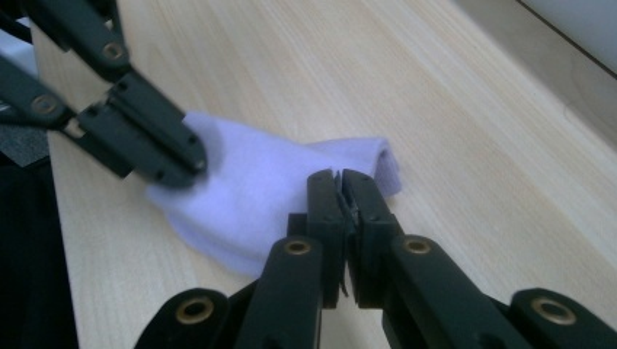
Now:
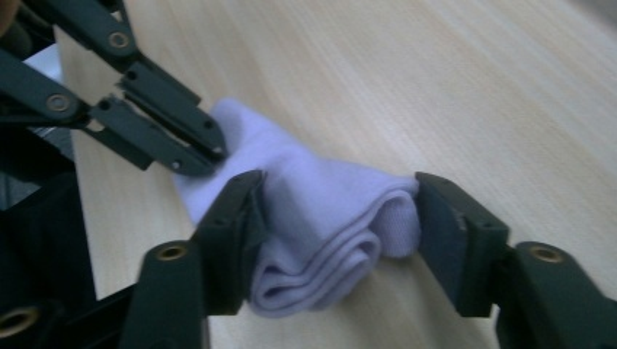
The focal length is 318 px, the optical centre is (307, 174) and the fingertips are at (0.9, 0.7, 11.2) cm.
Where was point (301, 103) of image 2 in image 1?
[291, 113]
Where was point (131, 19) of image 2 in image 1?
[123, 23]
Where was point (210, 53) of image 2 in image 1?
[202, 57]
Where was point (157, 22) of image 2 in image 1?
[148, 23]
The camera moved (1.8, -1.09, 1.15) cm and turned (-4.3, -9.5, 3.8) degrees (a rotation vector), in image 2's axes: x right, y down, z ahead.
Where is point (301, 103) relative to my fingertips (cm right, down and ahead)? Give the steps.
Match in image 1: (291, 113)
Lens distortion: small
Corrected for the turn = (291, 113) rotated by (4.3, 9.5, -3.8) degrees = (339, 87)
Parallax in x = 339 - 301 = 38 px
Pixels from centre = 339 - 307 = 32 px
Depth = (focal length · move right - pixels from centre · move ahead) / parallax = (318 · 1.8 - 32 · 1.15) / 38 = (572.4 - 36.8) / 38 = 535.6 / 38 = 14.1 cm
Right of the camera = (x - centre x) · depth / focal length = (301 - 307) · 14.1 / 318 = -0.3 cm
Down from the camera = (y - centre y) · depth / focal length = (103 - 174) · 14.1 / 318 = -3.1 cm
Offset = (right, down, depth) - fingertips = (-0.3, -3.1, 14.1) - (0.9, 0.7, 11.2) = (-1.2, -3.8, 2.9) cm
Between the fingers? no
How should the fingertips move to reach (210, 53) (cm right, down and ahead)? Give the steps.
Match in image 1: (202, 57)
Lens distortion: small
Corrected for the turn = (202, 57) rotated by (4.3, 9.5, -3.8) degrees = (248, 40)
Parallax in x = 248 - 210 = 38 px
Pixels from centre = 248 - 307 = -59 px
Depth = (focal length · move right - pixels from centre · move ahead) / parallax = (318 · 1.8 - (-59) · 1.15) / 38 = (572.4 - (-67.85)) / 38 = 640.25 / 38 = 16.8 cm
Right of the camera = (x - centre x) · depth / focal length = (210 - 307) · 16.8 / 318 = -5.1 cm
Down from the camera = (y - centre y) · depth / focal length = (53 - 174) · 16.8 / 318 = -6.4 cm
Offset = (right, down, depth) - fingertips = (-5.1, -6.4, 16.8) - (0.9, 0.7, 11.2) = (-6.0, -7.1, 5.6) cm
Between the fingers? no
